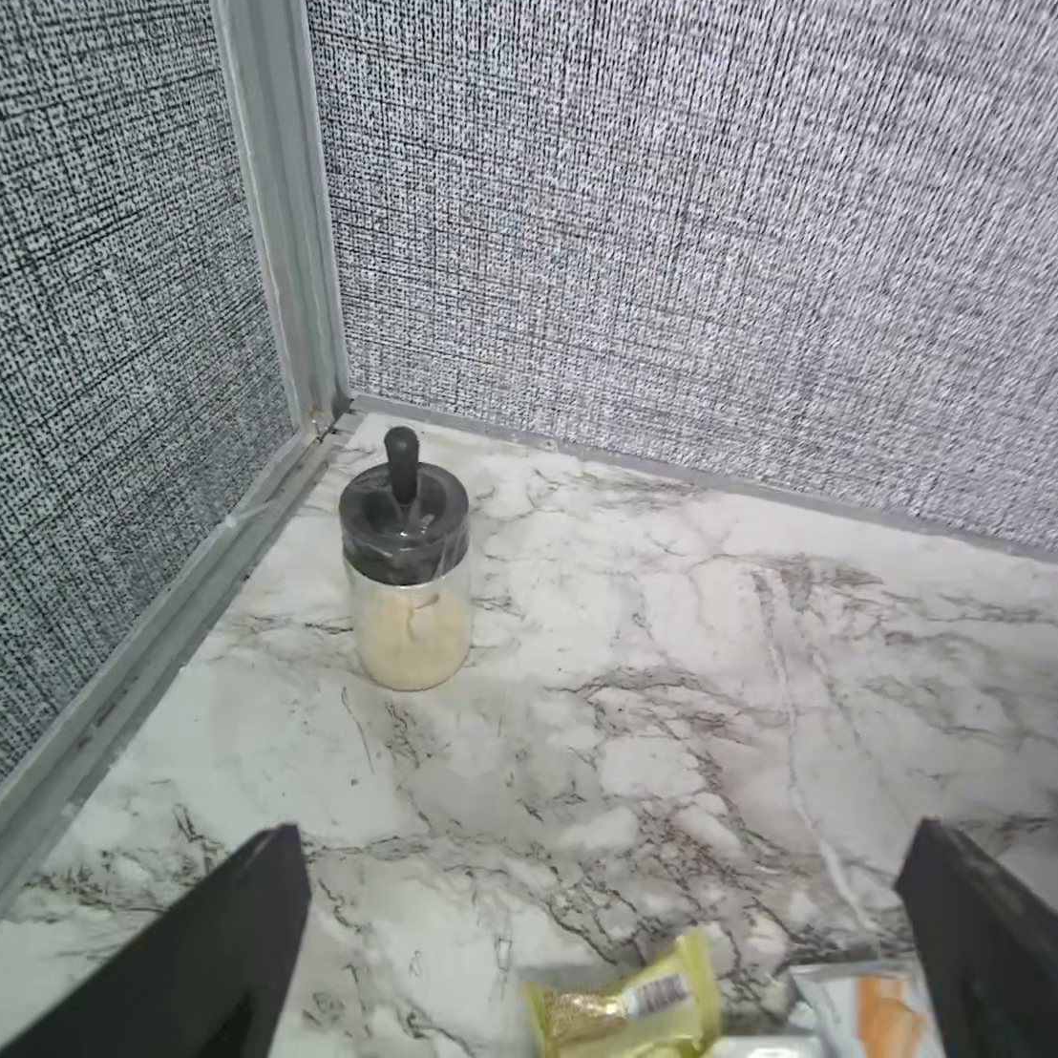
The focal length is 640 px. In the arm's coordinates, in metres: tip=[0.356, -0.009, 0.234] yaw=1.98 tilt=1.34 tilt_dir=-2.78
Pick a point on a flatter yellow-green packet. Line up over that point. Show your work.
Flatter yellow-green packet: pixel (655, 1016)
Going straight down, the gripper lands: below the image
Gap right in the image ≈ 0.060 m
Gap up in the image ≈ 0.028 m
Image right, in the arm's axes = (cos(yaw), sin(yaw)) = (cos(1.98), sin(1.98)) = (-0.398, 0.917)
Image up, in the arm's axes = (-sin(yaw), cos(yaw)) = (-0.917, -0.398)
Move = gap right · image right + gap up · image up = 0.060 · (-0.398, 0.917) + 0.028 · (-0.917, -0.398) = (-0.050, 0.044) m
Goal = tip + move = (0.356, -0.009) + (-0.050, 0.044) = (0.306, 0.035) m
Distance to move = √((-0.050)² + 0.044²) = 0.067 m
Lined up before moving (within 0.02 m)? 0.067 ≥ 0.02, so no
